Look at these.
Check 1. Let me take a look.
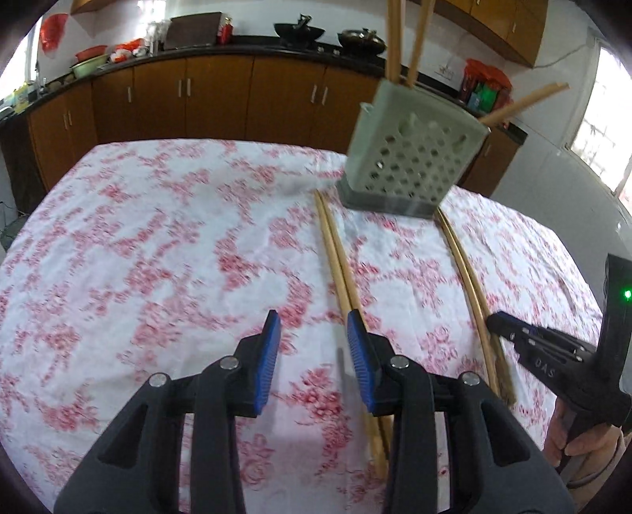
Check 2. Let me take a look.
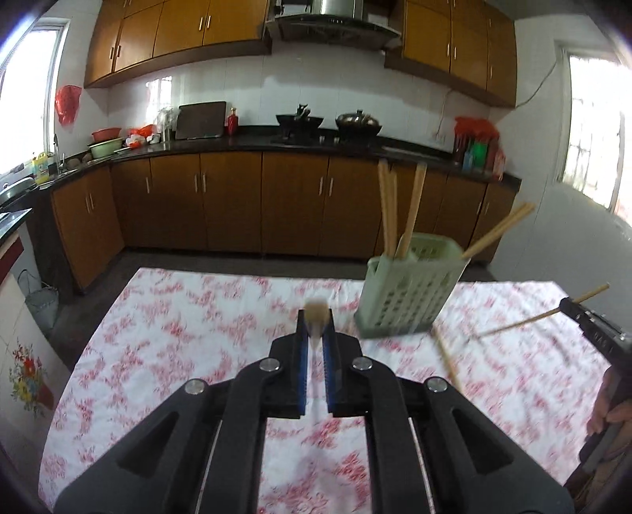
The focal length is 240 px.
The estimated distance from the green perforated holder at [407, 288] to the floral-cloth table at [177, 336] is 0.317 metres.
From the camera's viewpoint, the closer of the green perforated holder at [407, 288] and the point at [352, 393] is the point at [352, 393].
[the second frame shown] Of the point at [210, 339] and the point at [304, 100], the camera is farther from the point at [304, 100].
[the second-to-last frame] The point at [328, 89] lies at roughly 1.051 metres from the camera.
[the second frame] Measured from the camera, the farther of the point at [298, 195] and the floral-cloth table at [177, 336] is the point at [298, 195].
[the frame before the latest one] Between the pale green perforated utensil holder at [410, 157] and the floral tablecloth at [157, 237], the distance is 0.245 metres.
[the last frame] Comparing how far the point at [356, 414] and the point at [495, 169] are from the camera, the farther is the point at [495, 169].
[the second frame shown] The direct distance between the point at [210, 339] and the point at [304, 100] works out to 1.784 metres.
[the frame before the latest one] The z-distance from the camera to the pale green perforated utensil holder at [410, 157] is 0.211 metres.
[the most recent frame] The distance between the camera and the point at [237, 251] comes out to 1.547 metres.
